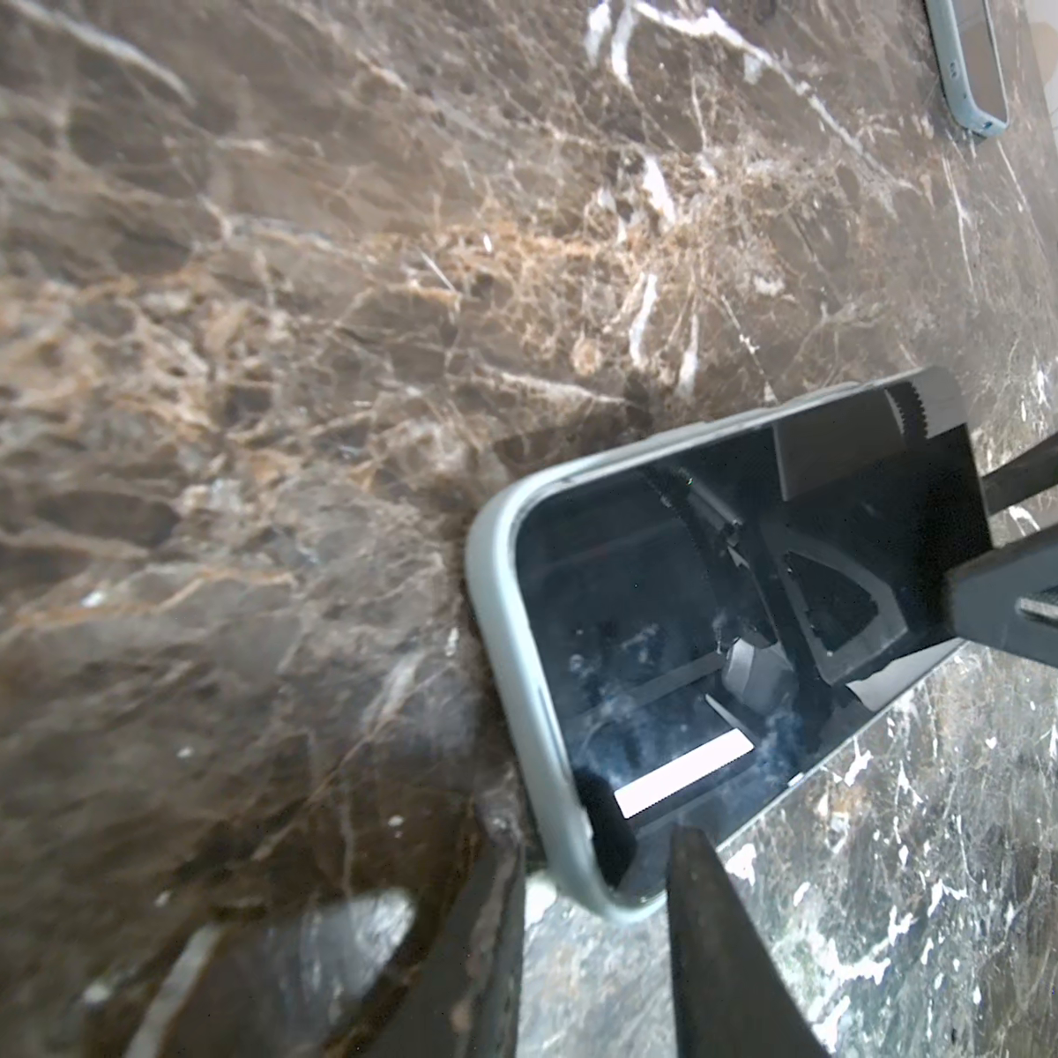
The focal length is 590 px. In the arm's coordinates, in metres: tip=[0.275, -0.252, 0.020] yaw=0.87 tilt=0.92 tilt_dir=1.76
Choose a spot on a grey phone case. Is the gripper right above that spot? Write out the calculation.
Grey phone case: pixel (516, 659)
Going straight down, the gripper lands at: (578, 867)
Gap right in the picture ≈ -0.012 m
Gap up in the picture ≈ 0.031 m
Picture right, in the arm's axes = (cos(yaw), sin(yaw)) = (cos(0.87), sin(0.87)) = (0.645, 0.764)
Picture up, in the arm's axes = (-sin(yaw), cos(yaw)) = (-0.764, 0.645)
Move = gap right · picture right + gap up · picture up = -0.012 · (0.645, 0.764) + 0.031 · (-0.764, 0.645) = (-0.031, 0.011) m
New position = tip + move = (0.275, -0.252) + (-0.031, 0.011) = (0.244, -0.241) m
Length of the move = √((-0.031)² + 0.011²) = 0.033 m
Lined up (within 0.02 m)? 0.033 ≥ 0.02, so no
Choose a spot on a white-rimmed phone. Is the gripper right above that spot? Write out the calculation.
White-rimmed phone: pixel (972, 63)
Going straight down, the gripper lands at: (578, 867)
Gap right in the picture ≈ 0.254 m
Gap up in the picture ≈ 0.315 m
Picture right, in the arm's axes = (cos(yaw), sin(yaw)) = (cos(0.87), sin(0.87)) = (0.645, 0.764)
Picture up, in the arm's axes = (-sin(yaw), cos(yaw)) = (-0.764, 0.645)
Move = gap right · picture right + gap up · picture up = 0.254 · (0.645, 0.764) + 0.315 · (-0.764, 0.645) = (-0.077, 0.397) m
New position = tip + move = (0.275, -0.252) + (-0.077, 0.397) = (0.198, 0.145) m
Length of the move = √((-0.077)² + 0.397²) = 0.404 m
Lined up (within 0.02 m)? 0.404 ≥ 0.02, so no
